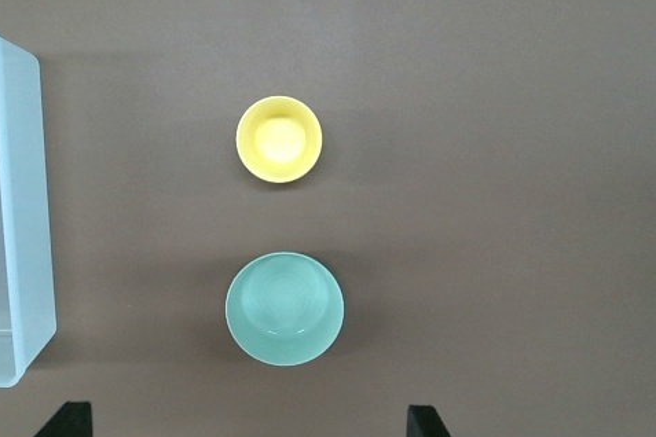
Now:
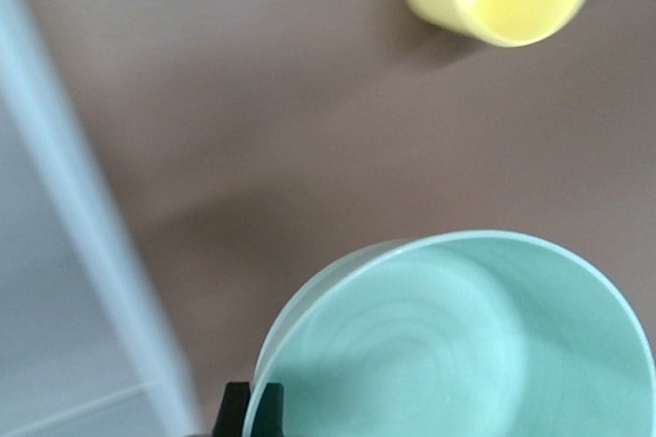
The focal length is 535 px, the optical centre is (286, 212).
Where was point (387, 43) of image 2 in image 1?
[231, 166]
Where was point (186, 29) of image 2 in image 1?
[118, 126]
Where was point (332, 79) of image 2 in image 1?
[193, 177]
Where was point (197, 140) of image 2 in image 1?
[107, 188]
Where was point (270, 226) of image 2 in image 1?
[136, 254]
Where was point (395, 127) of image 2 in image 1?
[228, 218]
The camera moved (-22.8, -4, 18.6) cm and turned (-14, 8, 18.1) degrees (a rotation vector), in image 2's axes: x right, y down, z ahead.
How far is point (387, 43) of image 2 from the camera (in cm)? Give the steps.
Same point in image 1: (231, 166)
Lens distortion: small
Without the rotation = (231, 166) rotated by (14, -8, -18.1) degrees = (116, 61)
Disparity in x = 116 − 387 = -271 px
Pixels from centre = 116 − 286 = -170 px
Depth = (focal length × move right − pixels from centre × move ahead) / disparity = (535 × (-22.8) − (-170) × 18.6) / (-271) = (-12198 − (-3162)) / (-271) = -9036 / (-271) = 33.3 cm
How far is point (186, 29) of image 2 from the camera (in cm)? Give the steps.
Same point in image 1: (118, 126)
Lens distortion: small
Without the rotation = (118, 126) rotated by (14, -8, -18.1) degrees = (-24, 54)
Disparity in x = -24 − 186 = -210 px
Pixels from centre = -24 − 286 = -310 px
Depth = (focal length × move right − pixels from centre × move ahead) / disparity = (535 × (-22.8) − (-310) × 18.6) / (-210) = (-12198 − (-5766)) / (-210) = -6432 / (-210) = 30.6 cm
